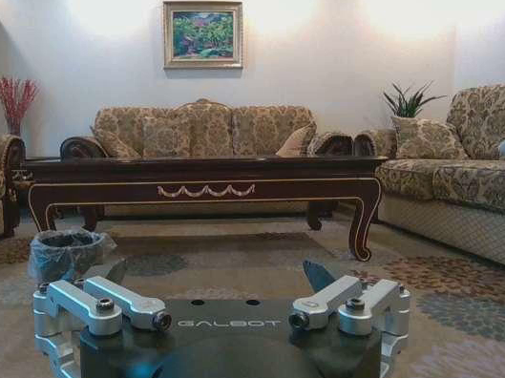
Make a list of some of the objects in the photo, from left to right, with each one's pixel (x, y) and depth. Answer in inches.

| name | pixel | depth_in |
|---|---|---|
| beige patterned cushion | [110, 142] | 119.1 |
| beige patterned cushion | [126, 123] | 136.5 |
| beige patterned cushion | [162, 137] | 130.7 |
| framed painting | [198, 34] | 146.2 |
| beige patterned cushion | [210, 122] | 138.0 |
| patterned sofa | [217, 129] | 137.9 |
| beige patterned cushion | [257, 130] | 136.4 |
| beige patterned cushion | [294, 145] | 124.4 |
| beige patterned cushion | [334, 142] | 114.1 |
| green potted plant | [402, 104] | 141.2 |
| beige patterned cushion | [413, 178] | 82.2 |
| beige patterned cushion | [416, 138] | 96.1 |

